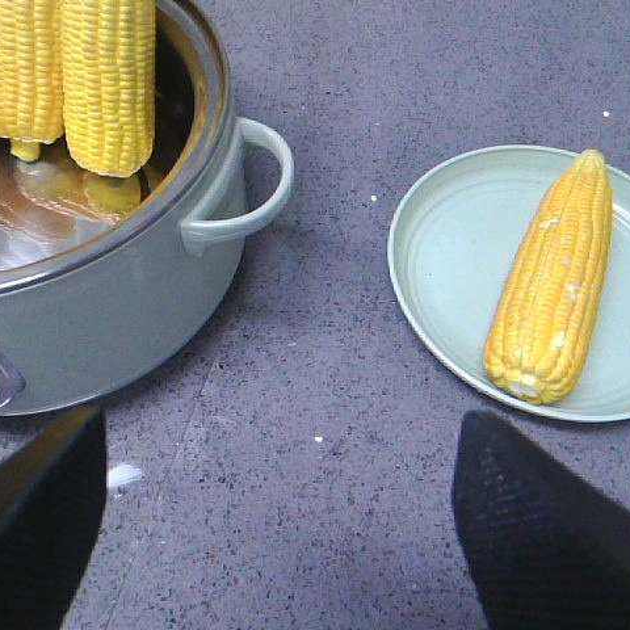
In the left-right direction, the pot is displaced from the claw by 4.3 inches left.
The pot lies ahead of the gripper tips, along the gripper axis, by 5.6 inches.
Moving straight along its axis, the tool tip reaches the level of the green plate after 12.7 inches.
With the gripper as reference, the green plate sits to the right.
